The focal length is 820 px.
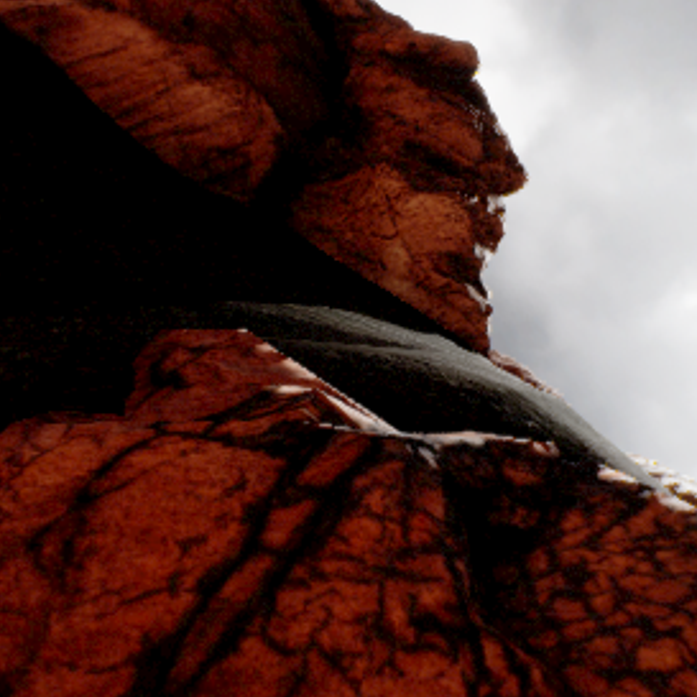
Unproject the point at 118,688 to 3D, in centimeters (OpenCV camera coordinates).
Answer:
(-104, 152, 373)

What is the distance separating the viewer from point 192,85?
53.7 feet

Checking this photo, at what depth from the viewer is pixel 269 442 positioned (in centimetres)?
491

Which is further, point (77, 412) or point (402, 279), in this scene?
point (402, 279)

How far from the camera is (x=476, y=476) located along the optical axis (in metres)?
4.82

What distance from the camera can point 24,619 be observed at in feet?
13.9

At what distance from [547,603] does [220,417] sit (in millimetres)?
2455

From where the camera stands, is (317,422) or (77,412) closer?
(317,422)

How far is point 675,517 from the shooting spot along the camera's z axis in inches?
183

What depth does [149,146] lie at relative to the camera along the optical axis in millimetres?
16171

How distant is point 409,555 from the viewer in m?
3.93

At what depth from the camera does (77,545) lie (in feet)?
14.8

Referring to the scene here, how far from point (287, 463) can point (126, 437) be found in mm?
1126

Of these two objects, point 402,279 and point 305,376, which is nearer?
point 305,376

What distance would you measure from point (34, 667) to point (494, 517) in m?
2.49

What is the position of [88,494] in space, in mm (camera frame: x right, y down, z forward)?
(-1507, 827, 4755)

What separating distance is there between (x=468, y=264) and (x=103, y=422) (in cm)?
1138

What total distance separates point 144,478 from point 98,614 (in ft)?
2.86

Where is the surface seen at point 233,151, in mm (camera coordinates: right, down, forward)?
(-2342, -4036, 16514)

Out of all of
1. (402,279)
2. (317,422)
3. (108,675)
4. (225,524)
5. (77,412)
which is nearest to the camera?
(108,675)

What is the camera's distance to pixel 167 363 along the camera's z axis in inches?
258

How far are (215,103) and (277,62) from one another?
2631mm

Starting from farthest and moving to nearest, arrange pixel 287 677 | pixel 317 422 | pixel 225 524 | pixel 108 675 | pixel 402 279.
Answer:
1. pixel 402 279
2. pixel 317 422
3. pixel 225 524
4. pixel 108 675
5. pixel 287 677
